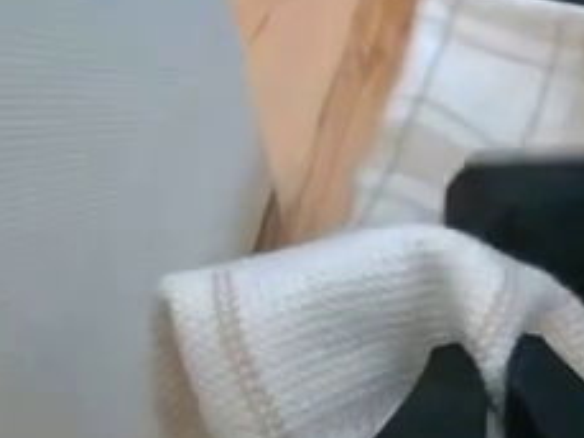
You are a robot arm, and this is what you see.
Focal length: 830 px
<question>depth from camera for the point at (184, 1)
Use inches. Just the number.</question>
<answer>8.8</answer>
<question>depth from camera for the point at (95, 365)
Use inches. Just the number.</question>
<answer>8.0</answer>
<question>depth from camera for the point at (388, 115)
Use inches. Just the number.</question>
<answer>12.4</answer>
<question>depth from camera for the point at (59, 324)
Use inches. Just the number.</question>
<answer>7.4</answer>
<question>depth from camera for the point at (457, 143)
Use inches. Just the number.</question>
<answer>11.8</answer>
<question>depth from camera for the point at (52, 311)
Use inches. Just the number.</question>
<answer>7.2</answer>
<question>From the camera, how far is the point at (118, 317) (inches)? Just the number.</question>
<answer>8.3</answer>
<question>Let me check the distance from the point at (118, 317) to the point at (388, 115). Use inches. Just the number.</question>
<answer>5.8</answer>
